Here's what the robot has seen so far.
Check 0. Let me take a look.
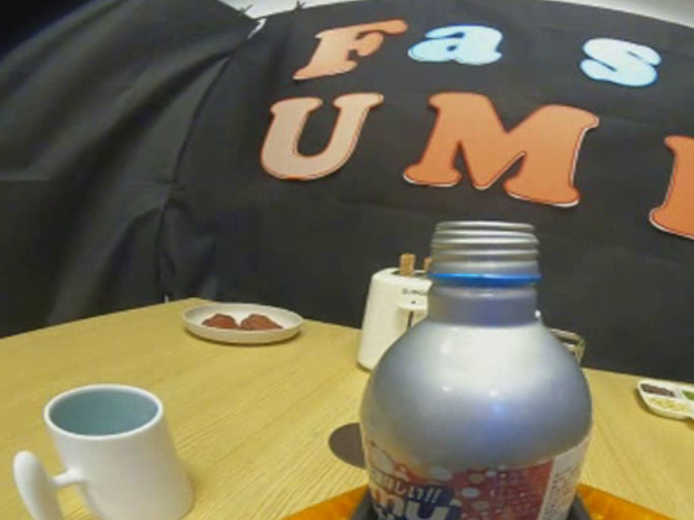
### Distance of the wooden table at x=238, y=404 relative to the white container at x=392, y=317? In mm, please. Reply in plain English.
Straight-line distance, the white container at x=392, y=317 to the wooden table at x=238, y=404: 261 millimeters.

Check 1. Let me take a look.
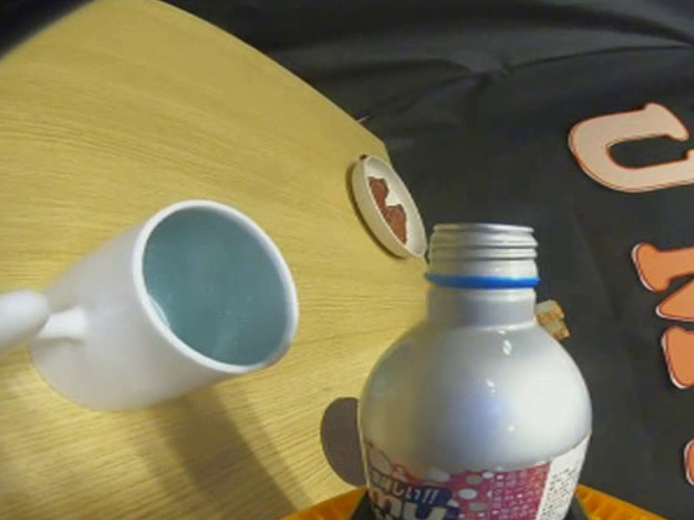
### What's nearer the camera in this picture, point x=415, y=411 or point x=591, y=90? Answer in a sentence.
In the depth comparison of point x=415, y=411 and point x=591, y=90, the closer one is point x=415, y=411.

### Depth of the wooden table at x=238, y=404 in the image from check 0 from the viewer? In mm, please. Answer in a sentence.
The distance from the camera to the wooden table at x=238, y=404 in the image from check 0 is 425 millimeters.

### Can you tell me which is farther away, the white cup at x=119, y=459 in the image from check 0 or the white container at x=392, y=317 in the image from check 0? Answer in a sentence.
Of the two, the white cup at x=119, y=459 in the image from check 0 and the white container at x=392, y=317 in the image from check 0, the farther is the white container.

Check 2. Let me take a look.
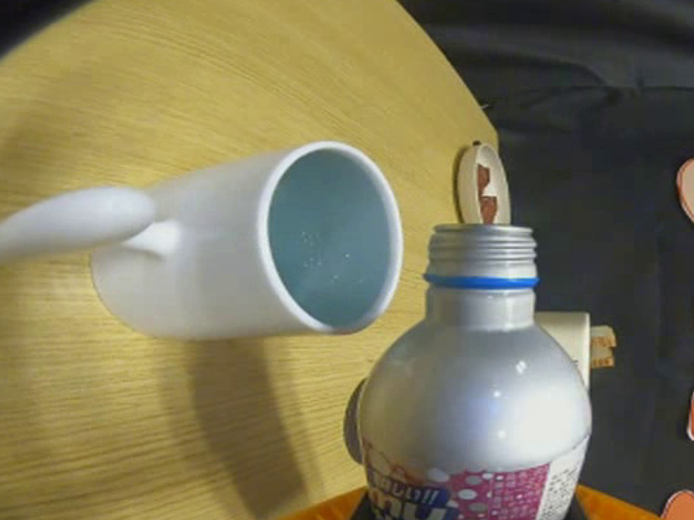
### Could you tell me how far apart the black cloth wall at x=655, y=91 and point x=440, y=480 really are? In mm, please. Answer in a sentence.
distance from the black cloth wall at x=655, y=91 to point x=440, y=480 is roughly 1043 millimeters

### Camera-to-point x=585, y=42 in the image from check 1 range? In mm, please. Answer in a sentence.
Point x=585, y=42 in the image from check 1 sits 764 millimeters from the camera.

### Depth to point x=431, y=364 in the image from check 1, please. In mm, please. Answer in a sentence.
Point x=431, y=364 in the image from check 1 lies at roughly 98 millimeters from the camera.

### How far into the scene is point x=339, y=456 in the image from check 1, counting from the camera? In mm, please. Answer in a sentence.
The depth of point x=339, y=456 in the image from check 1 is 313 millimeters.

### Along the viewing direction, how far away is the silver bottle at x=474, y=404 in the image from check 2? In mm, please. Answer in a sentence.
The distance from the camera to the silver bottle at x=474, y=404 in the image from check 2 is 87 millimeters.

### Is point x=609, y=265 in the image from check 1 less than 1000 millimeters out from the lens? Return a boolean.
True

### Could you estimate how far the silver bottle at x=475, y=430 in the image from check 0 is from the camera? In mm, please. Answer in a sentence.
Seen from the camera, the silver bottle at x=475, y=430 in the image from check 0 lies at a depth of 84 millimeters.

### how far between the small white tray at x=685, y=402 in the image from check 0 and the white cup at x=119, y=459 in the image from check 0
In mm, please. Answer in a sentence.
The estimated distance from the white cup at x=119, y=459 in the image from check 0 to the small white tray at x=685, y=402 in the image from check 0 is 721 millimeters.

